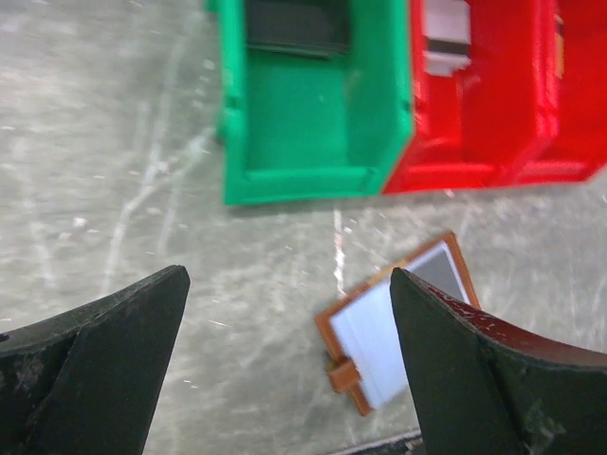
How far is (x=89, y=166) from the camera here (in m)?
0.251

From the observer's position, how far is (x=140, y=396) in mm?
107

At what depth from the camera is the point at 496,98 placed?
1.020 ft

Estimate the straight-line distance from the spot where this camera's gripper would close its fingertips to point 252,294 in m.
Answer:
0.153

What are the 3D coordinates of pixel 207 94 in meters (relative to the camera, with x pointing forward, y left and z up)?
(0.274, 0.071, 0.101)

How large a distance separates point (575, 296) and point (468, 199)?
19.0cm

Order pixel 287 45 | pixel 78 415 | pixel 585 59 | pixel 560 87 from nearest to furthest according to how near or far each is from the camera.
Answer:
pixel 78 415 → pixel 287 45 → pixel 585 59 → pixel 560 87

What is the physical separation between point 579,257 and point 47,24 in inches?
21.09

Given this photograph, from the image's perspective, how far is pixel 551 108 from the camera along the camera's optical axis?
28.0 centimetres

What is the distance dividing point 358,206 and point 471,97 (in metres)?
0.146

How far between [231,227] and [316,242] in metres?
0.071

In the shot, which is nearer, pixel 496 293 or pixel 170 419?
pixel 170 419

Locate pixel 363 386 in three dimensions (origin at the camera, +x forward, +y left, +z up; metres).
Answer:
(0.310, -0.051, -0.131)

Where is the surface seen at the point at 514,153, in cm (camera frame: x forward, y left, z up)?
(29.8, -17.1, 6.2)

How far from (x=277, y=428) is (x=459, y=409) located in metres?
0.261

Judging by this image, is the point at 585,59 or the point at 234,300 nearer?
the point at 234,300

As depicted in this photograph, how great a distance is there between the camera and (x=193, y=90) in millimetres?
271

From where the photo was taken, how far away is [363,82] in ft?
0.916

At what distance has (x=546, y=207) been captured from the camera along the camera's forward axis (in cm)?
39.5

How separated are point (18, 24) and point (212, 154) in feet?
0.468

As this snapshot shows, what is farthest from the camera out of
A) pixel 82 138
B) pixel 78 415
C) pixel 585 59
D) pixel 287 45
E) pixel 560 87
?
pixel 560 87

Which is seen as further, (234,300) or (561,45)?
(561,45)

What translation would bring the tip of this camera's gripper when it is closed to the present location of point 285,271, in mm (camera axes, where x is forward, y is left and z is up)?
(152, 15, -15)

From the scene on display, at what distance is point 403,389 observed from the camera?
0.345m

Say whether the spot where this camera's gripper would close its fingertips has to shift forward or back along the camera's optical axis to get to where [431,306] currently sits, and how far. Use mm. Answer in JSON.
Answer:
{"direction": "back", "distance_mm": 47}

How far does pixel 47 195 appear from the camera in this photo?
24.4 centimetres

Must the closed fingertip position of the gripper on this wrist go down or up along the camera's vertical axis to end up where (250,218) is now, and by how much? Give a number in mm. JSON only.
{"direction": "up", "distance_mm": 28}
